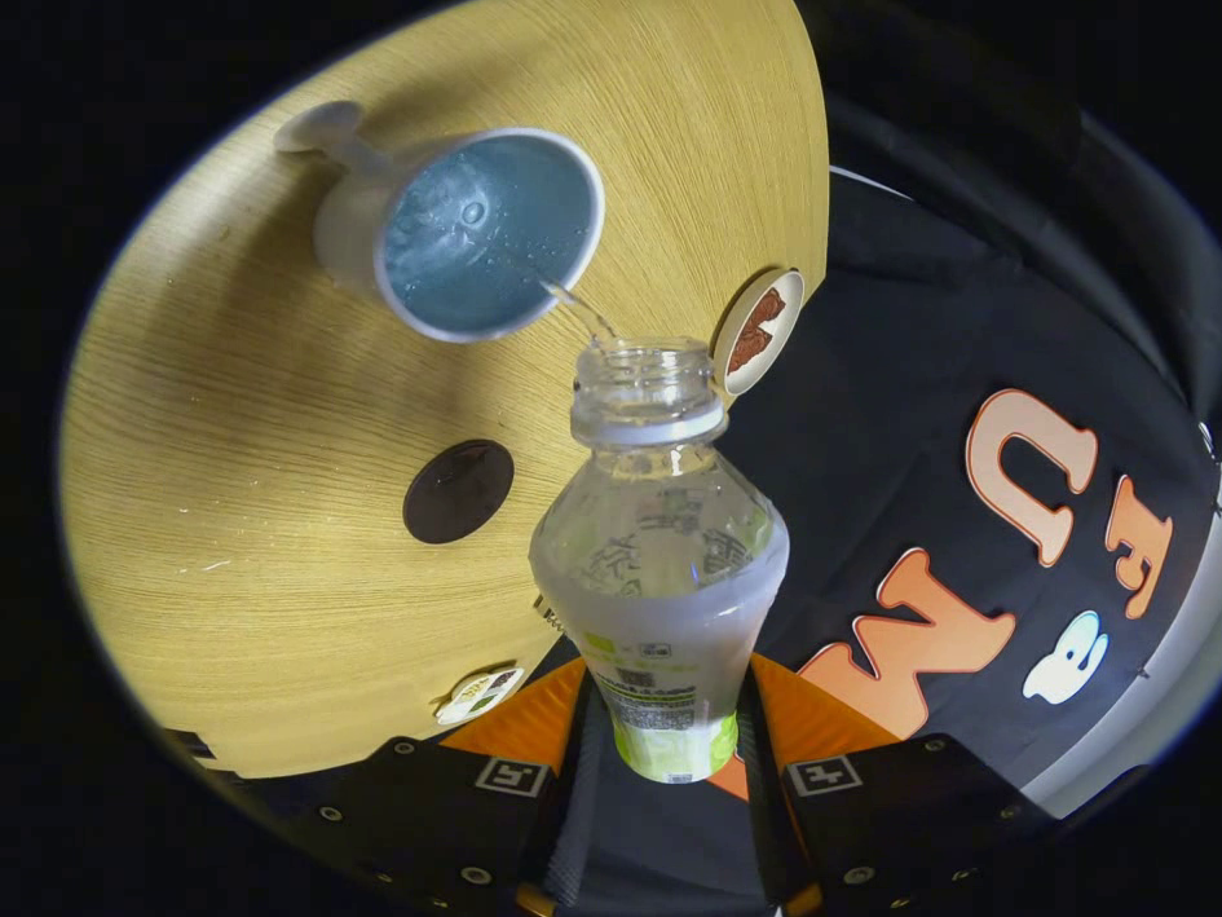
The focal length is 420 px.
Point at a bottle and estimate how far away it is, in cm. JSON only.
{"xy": [662, 568], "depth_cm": 8.1}
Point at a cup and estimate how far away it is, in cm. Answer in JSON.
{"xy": [468, 232], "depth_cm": 14.4}
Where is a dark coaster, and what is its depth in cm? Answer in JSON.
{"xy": [459, 490], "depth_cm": 31.9}
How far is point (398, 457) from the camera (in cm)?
24.2
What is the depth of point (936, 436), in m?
0.632
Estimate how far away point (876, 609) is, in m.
0.595
